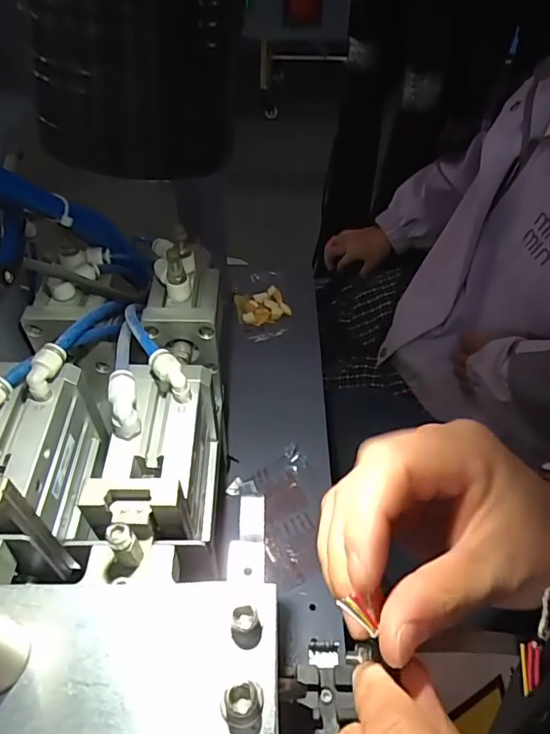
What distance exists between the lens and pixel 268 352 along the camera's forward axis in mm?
498

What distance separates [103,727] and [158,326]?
213mm

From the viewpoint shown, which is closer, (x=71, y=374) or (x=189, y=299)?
(x=71, y=374)

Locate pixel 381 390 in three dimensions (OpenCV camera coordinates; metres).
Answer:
(0.145, 0.032, 0.694)

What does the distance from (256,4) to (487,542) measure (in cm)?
34.3

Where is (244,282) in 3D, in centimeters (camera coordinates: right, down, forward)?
(-3.3, -9.4, 56.1)

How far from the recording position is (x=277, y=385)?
0.47 meters

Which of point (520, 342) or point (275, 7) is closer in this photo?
point (275, 7)

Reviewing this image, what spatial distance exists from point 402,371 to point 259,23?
447mm

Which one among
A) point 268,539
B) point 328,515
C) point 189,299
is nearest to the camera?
point 328,515

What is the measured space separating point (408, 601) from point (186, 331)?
0.21 metres

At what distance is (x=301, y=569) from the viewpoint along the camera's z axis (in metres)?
0.36

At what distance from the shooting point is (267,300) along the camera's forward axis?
54.5cm

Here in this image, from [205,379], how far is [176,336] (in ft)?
0.18

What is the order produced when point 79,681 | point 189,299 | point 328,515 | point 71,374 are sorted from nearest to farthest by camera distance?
point 79,681, point 328,515, point 71,374, point 189,299

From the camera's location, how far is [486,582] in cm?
16.1

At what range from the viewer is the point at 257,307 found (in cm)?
53.6

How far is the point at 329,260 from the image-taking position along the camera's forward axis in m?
0.79

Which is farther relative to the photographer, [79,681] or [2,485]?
[2,485]

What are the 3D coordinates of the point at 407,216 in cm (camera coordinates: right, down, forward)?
(18.0, -20.5, 69.1)

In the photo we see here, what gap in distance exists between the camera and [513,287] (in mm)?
539

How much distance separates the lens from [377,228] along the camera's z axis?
72.6cm

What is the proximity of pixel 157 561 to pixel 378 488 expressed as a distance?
0.330 feet
